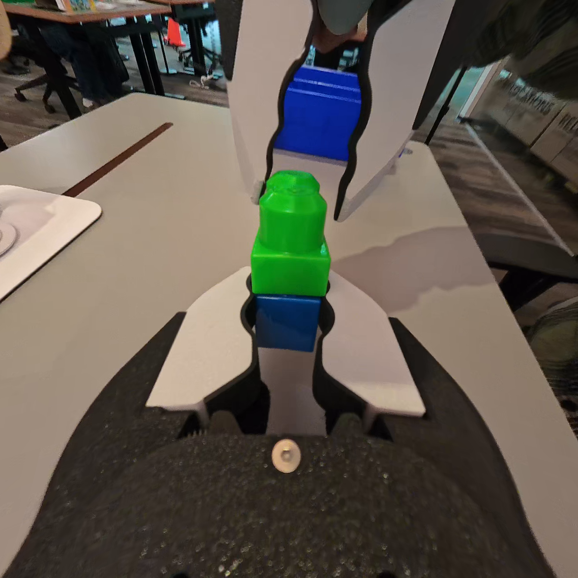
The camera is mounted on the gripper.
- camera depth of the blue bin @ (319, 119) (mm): 440
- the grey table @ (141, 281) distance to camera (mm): 259
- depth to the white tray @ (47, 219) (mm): 297
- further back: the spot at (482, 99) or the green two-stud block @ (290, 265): spot at (482, 99)
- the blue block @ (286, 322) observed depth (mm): 115
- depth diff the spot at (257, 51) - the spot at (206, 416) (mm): 34
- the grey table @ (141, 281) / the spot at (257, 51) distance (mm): 235
